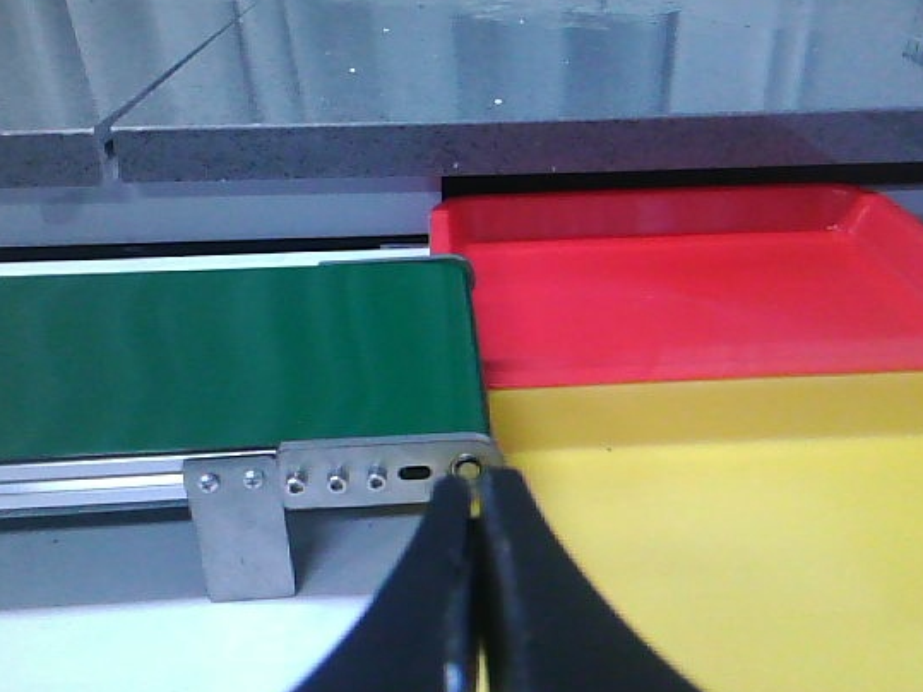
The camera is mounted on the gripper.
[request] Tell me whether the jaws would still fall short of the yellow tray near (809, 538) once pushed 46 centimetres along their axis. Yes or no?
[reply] no
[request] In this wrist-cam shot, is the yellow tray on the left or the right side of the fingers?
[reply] I'd say right.
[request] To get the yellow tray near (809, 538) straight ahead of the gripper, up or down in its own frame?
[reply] Move the gripper down.
